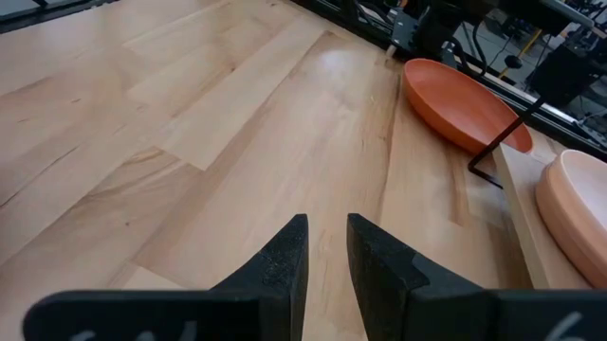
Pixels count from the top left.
If you cut the picture in two and binned the half with the terracotta plate at (572, 186), which half, left or right, did you bin? Answer: right
One statement says the orange-red plate at (458, 107) is right of the image centre; another says it is left. Which should be rejected, the second or the first? Answer: the second
